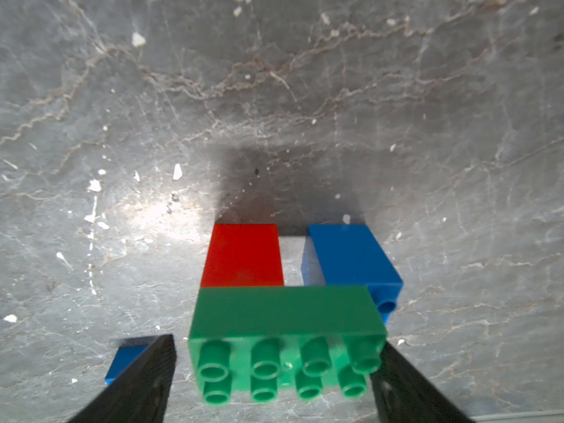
If the blue brick at (352, 256) were pushed toward the right edge of the photo, would it get horizontally farther from the red brick at (242, 256)? yes
Moving a pointer leftward across the image, is the blue brick at (352, 256) reached after the red brick at (242, 256)? no
Sweeping a ruler's edge top-to-bottom across the picture, which object does it meet first, the long green brick at (288, 330) or the red brick at (242, 256)? the red brick
